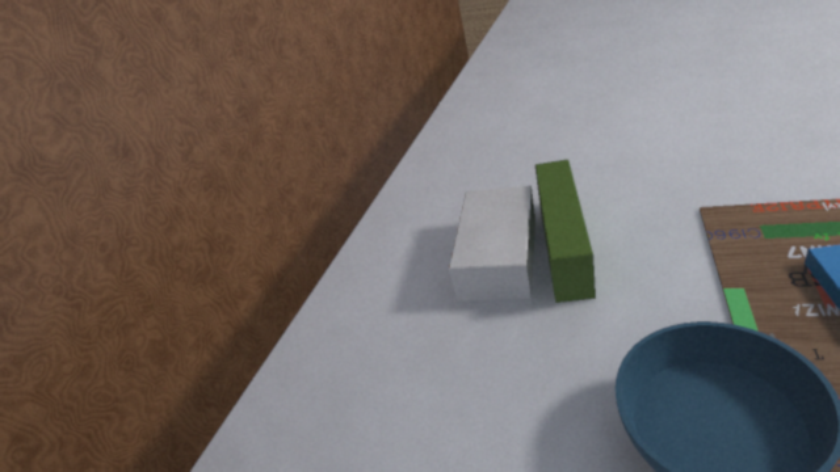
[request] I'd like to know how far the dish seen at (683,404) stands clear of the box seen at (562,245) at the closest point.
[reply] 2 inches
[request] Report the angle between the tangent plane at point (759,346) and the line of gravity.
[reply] 10°
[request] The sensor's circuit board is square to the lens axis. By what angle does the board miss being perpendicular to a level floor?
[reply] 36°
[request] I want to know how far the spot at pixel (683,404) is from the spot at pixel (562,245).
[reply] 4 inches
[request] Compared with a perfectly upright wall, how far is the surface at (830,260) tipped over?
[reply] 90°
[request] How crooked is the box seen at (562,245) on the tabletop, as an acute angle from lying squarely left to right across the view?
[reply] 85°
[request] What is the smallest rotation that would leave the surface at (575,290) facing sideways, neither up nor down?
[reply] 0°
